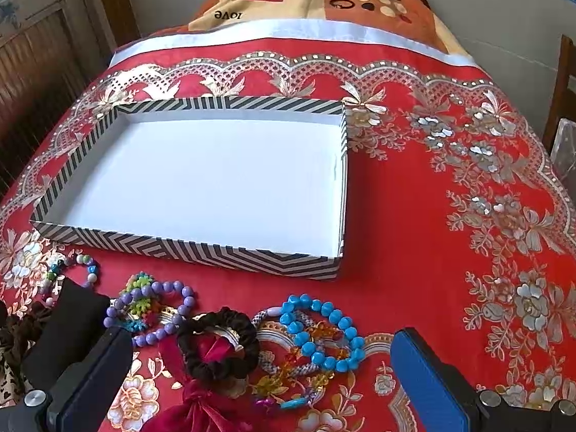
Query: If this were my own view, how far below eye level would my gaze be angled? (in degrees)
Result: approx. 51°
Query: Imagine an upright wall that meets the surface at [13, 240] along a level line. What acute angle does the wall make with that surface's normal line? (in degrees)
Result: approx. 0°
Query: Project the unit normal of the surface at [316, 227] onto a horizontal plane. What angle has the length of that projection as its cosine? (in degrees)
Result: approx. 89°
